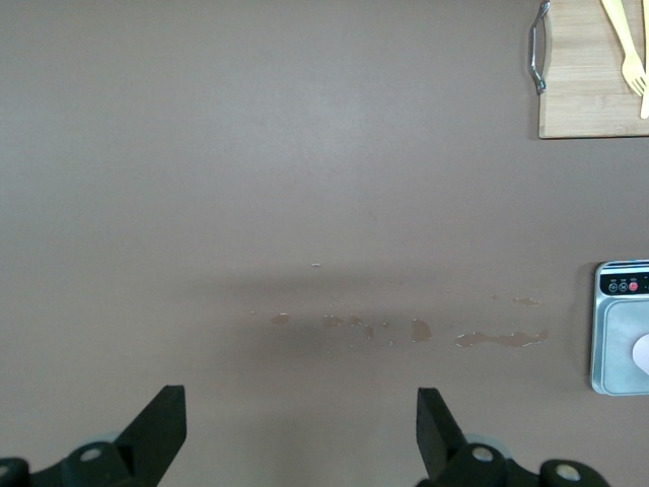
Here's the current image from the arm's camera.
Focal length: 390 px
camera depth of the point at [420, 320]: 0.58 metres.
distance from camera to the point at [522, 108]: 0.54 metres.
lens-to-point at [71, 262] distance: 0.57 metres.
